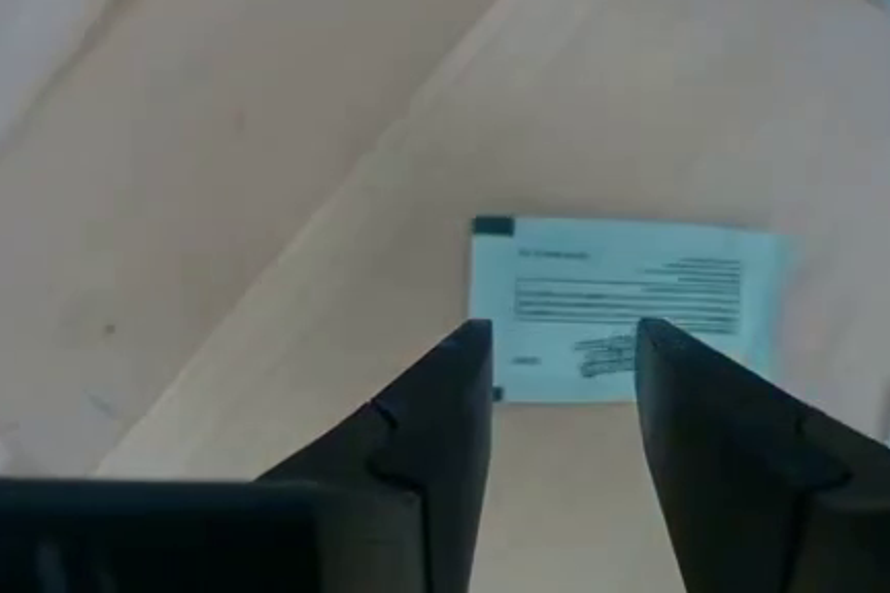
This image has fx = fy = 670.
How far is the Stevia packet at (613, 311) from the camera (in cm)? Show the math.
Actual size ≈ 5.9 cm
Edge pixels: (468, 307), (775, 317)
Size in pixels = sqrt((775 - 468)^2 + (317 - 307)^2) = 307 px
Depth = focal length * actual size / size in pixels = 670 * 5.9 / 307 = 12.9 cm
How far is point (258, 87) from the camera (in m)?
0.116
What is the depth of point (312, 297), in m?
0.120
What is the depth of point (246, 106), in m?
0.116
